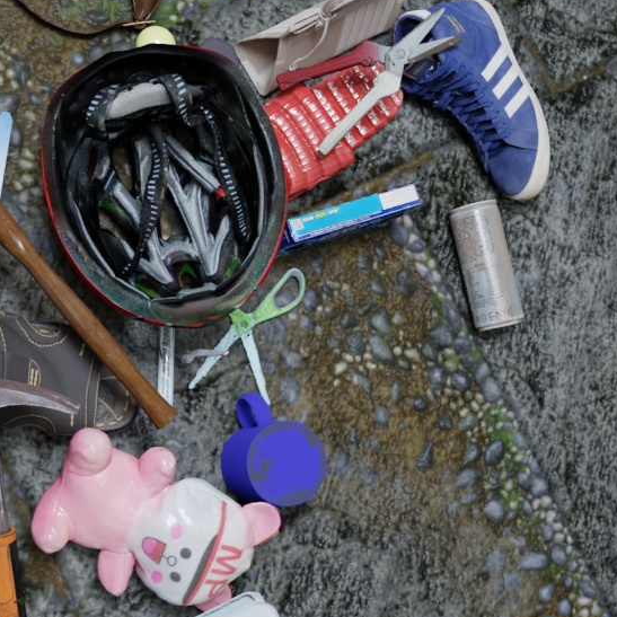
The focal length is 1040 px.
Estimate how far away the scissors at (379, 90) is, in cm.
104.4
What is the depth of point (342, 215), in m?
1.04
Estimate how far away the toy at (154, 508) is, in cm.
95.5
